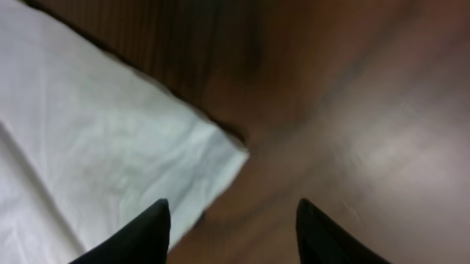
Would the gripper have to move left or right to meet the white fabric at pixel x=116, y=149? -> The white fabric at pixel x=116, y=149? left.
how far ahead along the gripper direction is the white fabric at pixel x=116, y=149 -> 65 millimeters along the approach axis.
